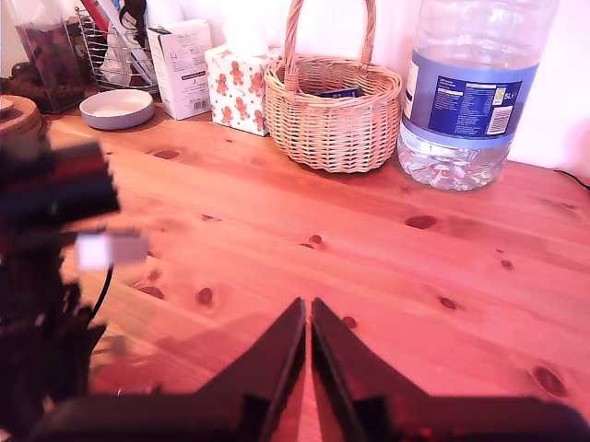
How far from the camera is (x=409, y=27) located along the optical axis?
615mm

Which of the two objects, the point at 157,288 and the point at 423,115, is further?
the point at 423,115

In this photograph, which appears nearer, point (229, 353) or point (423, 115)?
point (229, 353)

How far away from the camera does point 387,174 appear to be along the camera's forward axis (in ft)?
2.052

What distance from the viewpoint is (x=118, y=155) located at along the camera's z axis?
66.4 centimetres

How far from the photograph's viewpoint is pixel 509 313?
0.420 m

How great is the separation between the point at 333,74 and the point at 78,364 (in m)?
0.557

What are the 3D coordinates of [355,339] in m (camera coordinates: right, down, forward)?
(0.013, 0.028, 0.099)

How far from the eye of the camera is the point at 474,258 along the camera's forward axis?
19.01 inches

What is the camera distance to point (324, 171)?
63.1 cm

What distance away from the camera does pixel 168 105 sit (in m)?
0.765

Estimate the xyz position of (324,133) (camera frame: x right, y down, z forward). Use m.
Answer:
(0.031, -0.122, 0.570)

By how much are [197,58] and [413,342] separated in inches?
23.20

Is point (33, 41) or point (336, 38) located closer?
point (336, 38)

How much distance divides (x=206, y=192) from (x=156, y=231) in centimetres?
9.8

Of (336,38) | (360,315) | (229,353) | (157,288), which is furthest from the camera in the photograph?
(336,38)

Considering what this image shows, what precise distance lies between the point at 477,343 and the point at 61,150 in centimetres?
38.7

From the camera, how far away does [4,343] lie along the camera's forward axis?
26.0 centimetres

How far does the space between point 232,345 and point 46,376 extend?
15.0 cm

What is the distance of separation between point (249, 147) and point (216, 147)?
5.4 cm

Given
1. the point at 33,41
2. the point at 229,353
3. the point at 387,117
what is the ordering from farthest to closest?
the point at 33,41, the point at 387,117, the point at 229,353

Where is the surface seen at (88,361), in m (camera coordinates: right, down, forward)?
(-0.169, 0.110, 0.335)

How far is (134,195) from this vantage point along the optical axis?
1.889 feet
